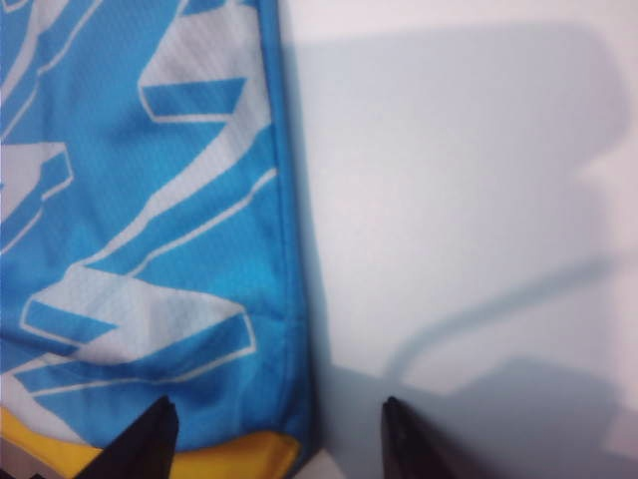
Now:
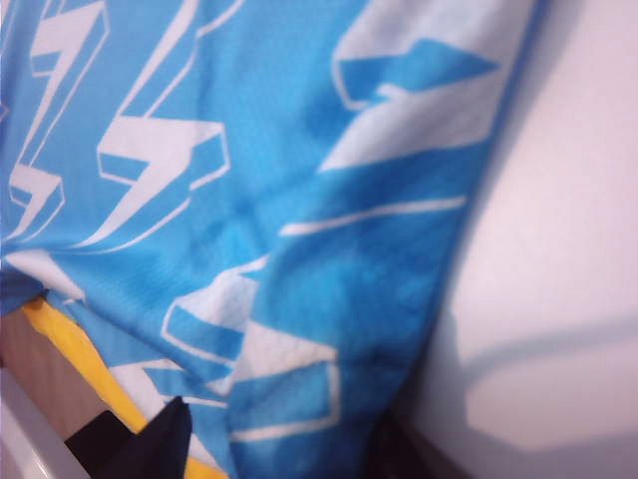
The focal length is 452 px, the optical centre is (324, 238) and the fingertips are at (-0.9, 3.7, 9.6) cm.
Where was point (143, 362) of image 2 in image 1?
[13, 369]
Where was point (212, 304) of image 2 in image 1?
[62, 294]
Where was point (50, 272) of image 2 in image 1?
out of view
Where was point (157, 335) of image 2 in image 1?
[16, 328]
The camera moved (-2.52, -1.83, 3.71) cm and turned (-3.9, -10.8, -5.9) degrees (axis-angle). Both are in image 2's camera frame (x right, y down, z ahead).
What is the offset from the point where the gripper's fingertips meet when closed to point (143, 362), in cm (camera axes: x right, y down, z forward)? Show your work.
Same point in image 1: (13, 369)
Lens distortion: small
With the camera's turn undone = (13, 369) rotated by (3.9, 10.8, 5.9) degrees = (120, 300)
Shift in y = 300 - 362 = -62 px
Pixels from centre = 300 - 238 = 62 px
Depth = (focal length * move down - pixels from centre * move ahead) / shift = (452 * (-1.83) - 62 * 3.71) / (-62) = (-827.16 - 230.02) / (-62) = -1057.18 / (-62) = 17.1 cm
Right of the camera = (x - centre x) * depth / focal length = (143 - 324) * 17.1 / 452 = -6.8 cm
Down from the camera = (y - centre y) * depth / focal length = (362 - 238) * 17.1 / 452 = 4.7 cm
Offset = (right, down, depth) - fingertips = (-6.8, 4.7, 17.1) - (-0.9, 3.7, 9.6) = (-5.9, 1.0, 7.5) cm
Between the fingers? no
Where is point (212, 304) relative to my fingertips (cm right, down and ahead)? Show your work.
Same point in image 1: (62, 294)
Lens distortion: small
With the camera's turn undone = (62, 294) rotated by (3.9, 10.8, 5.9) degrees = (164, 239)
Shift in y = 239 - 304 = -65 px
Pixels from centre = 239 - 238 = 1 px
Depth = (focal length * move down - pixels from centre * move ahead) / shift = (452 * (-1.83) - 1 * 3.71) / (-65) = (-827.16 - 3.71) / (-65) = -830.87 / (-65) = 12.8 cm
Right of the camera = (x - centre x) * depth / focal length = (212 - 324) * 12.8 / 452 = -3.2 cm
Down from the camera = (y - centre y) * depth / focal length = (304 - 238) * 12.8 / 452 = 1.9 cm
Offset = (right, down, depth) - fingertips = (-3.2, 1.9, 12.8) - (-0.9, 3.7, 9.6) = (-2.3, -1.8, 3.2) cm
Between the fingers? no
